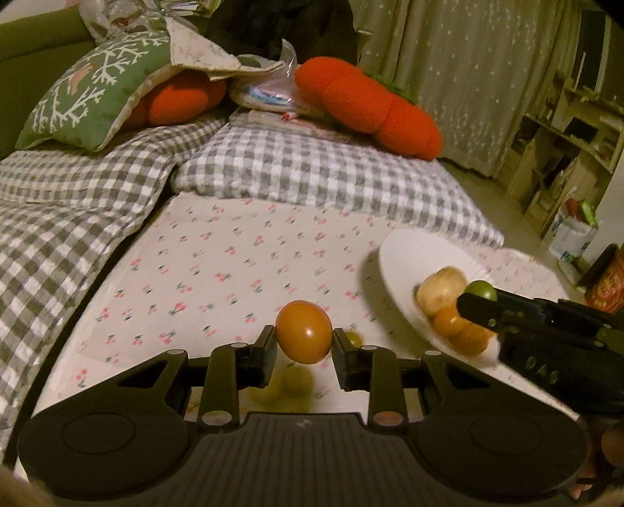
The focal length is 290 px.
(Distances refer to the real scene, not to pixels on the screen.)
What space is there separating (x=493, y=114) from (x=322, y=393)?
2343 mm

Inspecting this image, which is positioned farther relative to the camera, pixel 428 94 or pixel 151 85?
pixel 428 94

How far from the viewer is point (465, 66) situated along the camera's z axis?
1426 millimetres

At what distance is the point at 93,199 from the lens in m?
0.33

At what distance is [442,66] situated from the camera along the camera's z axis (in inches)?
57.69

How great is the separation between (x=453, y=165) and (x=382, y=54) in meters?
1.03

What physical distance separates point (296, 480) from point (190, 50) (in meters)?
0.62

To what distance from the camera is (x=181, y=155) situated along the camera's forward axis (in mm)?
457

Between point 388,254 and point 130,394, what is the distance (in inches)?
11.66

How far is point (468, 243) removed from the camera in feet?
1.49

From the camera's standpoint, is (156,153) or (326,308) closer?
(326,308)

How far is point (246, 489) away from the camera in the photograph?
1.56 inches

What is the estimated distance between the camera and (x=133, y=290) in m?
0.28

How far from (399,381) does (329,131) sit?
1.797 ft

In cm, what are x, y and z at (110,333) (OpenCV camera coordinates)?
(-19.1, 6.5, 23.7)

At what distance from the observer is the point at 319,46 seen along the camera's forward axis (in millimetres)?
811

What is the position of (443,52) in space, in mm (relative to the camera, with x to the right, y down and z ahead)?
(950, -1460, 1392)

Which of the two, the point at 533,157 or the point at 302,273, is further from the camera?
the point at 533,157

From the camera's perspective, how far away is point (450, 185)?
48.7cm

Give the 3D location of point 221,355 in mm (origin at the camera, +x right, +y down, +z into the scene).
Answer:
(-28, 30, 94)

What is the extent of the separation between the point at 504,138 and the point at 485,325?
237.9 centimetres

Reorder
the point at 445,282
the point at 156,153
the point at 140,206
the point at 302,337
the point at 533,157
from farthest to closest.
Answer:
the point at 533,157 → the point at 156,153 → the point at 140,206 → the point at 445,282 → the point at 302,337

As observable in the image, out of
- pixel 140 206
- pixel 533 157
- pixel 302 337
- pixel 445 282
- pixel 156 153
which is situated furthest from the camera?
pixel 533 157
